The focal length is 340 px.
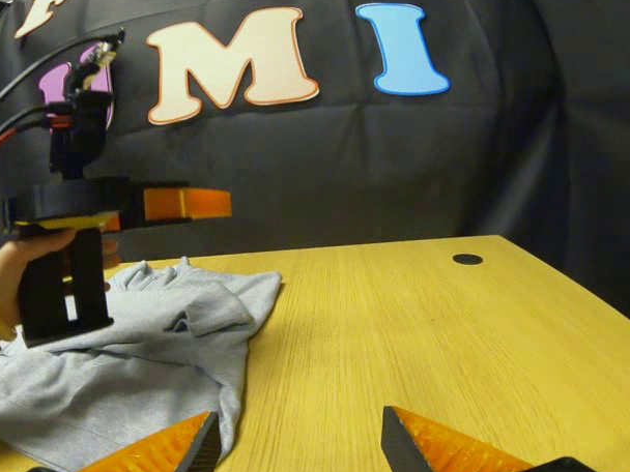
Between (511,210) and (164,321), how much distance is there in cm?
73.8

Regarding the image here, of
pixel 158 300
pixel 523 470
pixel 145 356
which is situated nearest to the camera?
pixel 523 470

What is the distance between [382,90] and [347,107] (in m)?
0.087

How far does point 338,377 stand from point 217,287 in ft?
0.814

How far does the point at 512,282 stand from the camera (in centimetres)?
43.1

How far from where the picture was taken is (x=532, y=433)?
0.166m

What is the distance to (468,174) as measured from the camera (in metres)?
0.659

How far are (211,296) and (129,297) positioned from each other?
170 millimetres

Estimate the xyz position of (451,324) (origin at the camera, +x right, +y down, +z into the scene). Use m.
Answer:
(0.156, 0.110, 0.344)

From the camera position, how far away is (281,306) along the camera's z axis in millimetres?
433

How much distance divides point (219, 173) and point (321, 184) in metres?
0.216

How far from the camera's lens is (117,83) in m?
0.611

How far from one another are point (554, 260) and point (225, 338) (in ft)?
2.664

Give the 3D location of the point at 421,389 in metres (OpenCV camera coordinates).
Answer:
(0.092, 0.145, 0.244)

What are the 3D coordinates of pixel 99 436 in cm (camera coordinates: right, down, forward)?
(-17.7, 18.2, 18.1)

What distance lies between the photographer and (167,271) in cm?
56.4

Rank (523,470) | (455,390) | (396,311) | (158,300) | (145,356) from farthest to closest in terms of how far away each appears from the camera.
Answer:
(158,300) → (396,311) → (145,356) → (455,390) → (523,470)

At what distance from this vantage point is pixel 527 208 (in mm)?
671

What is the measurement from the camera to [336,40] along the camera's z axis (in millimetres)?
597

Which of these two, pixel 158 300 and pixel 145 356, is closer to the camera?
pixel 145 356

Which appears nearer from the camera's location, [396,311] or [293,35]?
[396,311]

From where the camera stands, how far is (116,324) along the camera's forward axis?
37.4cm
